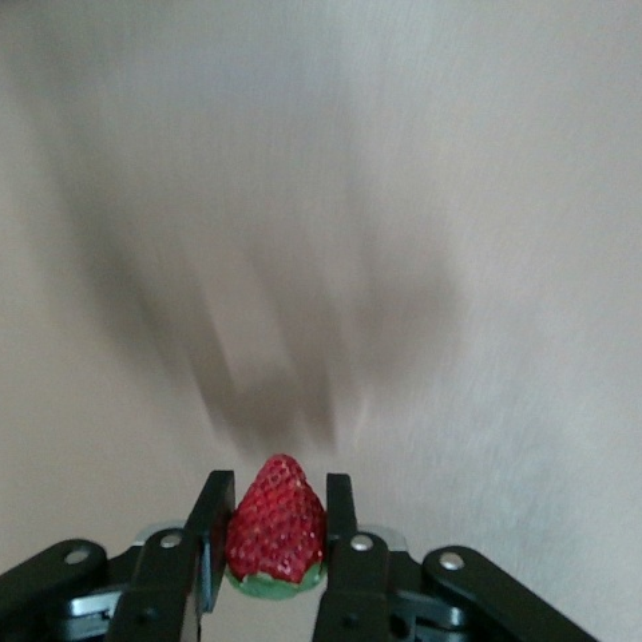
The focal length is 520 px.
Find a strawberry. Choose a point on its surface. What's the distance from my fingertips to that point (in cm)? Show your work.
Where the fingertips would meet: at (279, 522), depth: about 16.4 cm
Strawberry: at (276, 528), depth: about 13.0 cm
Ahead = object depth - fingertip depth = 13.0 - 16.4 = -3.4 cm
Right of the fingertips: about 0.1 cm
Down from the fingertips: about -1.1 cm
Straight-line distance = sqrt(ahead^2 + right^2 + down^2) = sqrt((-3.4)^2 + 0.1^2 + (-1.1)^2) = 3.6 cm
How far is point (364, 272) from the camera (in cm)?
16.4
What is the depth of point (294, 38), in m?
0.149
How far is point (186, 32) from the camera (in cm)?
15.3
